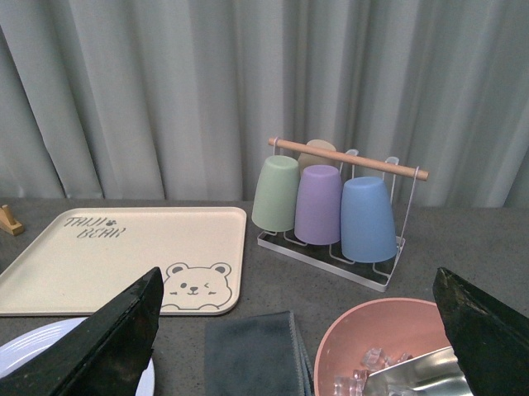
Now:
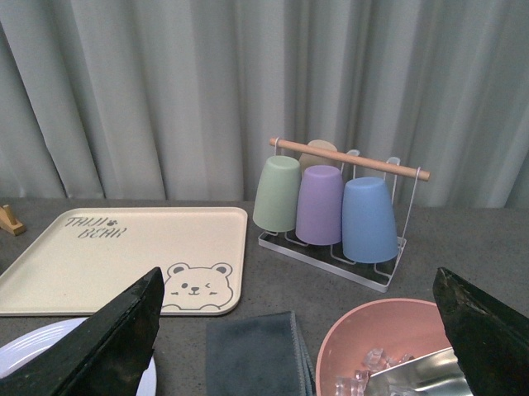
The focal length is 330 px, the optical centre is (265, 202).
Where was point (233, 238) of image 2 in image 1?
[232, 237]
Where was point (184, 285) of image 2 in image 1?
[183, 285]
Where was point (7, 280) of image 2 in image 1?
[5, 281]
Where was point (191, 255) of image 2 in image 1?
[190, 255]
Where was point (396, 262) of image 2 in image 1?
[395, 262]
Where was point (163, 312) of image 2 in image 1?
[162, 312]
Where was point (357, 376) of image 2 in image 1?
[356, 376]
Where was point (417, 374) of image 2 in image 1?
[415, 373]
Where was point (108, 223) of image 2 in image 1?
[107, 223]
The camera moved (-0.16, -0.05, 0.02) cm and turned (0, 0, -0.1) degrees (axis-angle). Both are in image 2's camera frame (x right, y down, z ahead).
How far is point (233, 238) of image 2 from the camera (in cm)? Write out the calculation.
Same point in image 1: (232, 237)
Lens distortion: small
With the camera's turn undone = (232, 237) rotated by (0, 0, 0.1) degrees = (232, 237)
Shift in x = 232 - 233 = -1 px, too small to triangulate
Depth by eye ≈ 60.8 cm
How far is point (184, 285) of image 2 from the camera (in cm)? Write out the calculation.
Same point in image 1: (183, 285)
Lens distortion: small
With the camera's turn undone = (183, 285) rotated by (0, 0, 0.1) degrees = (183, 285)
Shift in x = 183 - 184 = -1 px, too small to triangulate
Depth by eye ≈ 50.5 cm
